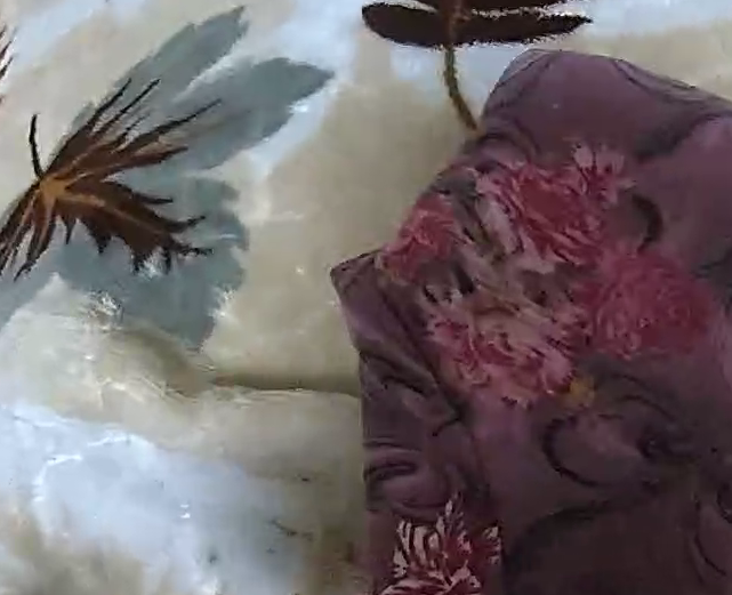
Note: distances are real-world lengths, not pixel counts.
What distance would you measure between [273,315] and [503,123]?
67 mm

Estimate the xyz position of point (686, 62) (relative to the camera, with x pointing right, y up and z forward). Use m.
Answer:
(0.067, 0.054, 0.137)

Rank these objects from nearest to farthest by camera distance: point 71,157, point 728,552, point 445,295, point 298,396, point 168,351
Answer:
point 728,552 < point 445,295 < point 298,396 < point 168,351 < point 71,157

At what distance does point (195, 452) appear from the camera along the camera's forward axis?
15.5 centimetres

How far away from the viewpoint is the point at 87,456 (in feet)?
0.535

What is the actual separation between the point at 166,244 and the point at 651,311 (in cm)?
12.9

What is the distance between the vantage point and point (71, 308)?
17.6 cm

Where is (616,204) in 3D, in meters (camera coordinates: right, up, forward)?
(0.043, 0.017, 0.117)

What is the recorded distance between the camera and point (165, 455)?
0.158 meters

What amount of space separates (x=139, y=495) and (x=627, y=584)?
0.114m

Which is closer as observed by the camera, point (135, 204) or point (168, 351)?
point (168, 351)

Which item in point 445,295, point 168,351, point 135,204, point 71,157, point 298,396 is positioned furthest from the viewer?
point 71,157

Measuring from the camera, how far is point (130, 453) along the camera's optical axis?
16.0 centimetres

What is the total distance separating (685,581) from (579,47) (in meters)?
0.116

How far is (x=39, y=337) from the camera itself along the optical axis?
171 millimetres

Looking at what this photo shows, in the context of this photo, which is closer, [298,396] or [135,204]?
[298,396]

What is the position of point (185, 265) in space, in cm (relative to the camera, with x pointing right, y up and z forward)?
(-4.7, 0.9, 18.2)

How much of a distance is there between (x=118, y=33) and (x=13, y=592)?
19.5cm

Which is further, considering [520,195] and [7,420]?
[7,420]

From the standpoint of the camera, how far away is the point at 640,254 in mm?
112

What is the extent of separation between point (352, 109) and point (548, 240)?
76 mm

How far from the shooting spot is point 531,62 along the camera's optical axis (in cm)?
14.5

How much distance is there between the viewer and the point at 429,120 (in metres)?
0.163
